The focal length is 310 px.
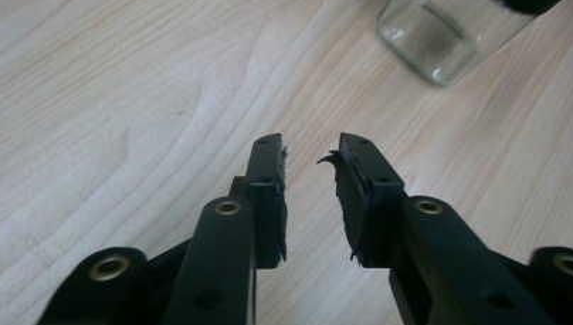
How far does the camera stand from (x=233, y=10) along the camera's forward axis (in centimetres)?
20.4

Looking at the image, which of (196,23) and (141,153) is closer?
(141,153)

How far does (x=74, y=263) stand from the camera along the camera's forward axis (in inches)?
5.52

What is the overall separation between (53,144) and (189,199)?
74mm

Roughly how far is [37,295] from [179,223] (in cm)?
6.5

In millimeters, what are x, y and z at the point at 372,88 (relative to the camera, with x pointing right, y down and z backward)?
(56, -48, -202)

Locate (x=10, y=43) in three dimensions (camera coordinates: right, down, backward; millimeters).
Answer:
(-151, -65, -170)

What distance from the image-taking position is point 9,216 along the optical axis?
142 mm

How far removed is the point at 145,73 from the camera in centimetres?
17.8

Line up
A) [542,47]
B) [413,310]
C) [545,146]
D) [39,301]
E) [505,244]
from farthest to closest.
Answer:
[542,47] > [545,146] > [505,244] > [39,301] > [413,310]

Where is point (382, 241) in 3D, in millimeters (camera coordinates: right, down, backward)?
(26, 22, -84)

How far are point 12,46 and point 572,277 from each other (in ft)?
0.81

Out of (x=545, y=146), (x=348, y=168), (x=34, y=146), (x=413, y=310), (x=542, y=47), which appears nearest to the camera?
(x=413, y=310)

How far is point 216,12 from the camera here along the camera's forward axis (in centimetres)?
20.1

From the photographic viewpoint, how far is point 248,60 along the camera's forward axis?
0.19m

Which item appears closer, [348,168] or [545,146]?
[348,168]

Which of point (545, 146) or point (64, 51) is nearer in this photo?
point (64, 51)

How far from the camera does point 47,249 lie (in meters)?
0.14

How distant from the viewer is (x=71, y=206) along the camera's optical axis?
0.15m

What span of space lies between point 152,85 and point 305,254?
12.7cm

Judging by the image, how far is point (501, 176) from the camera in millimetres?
197

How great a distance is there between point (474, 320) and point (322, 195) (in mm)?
126

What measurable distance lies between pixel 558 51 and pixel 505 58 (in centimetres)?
5.4
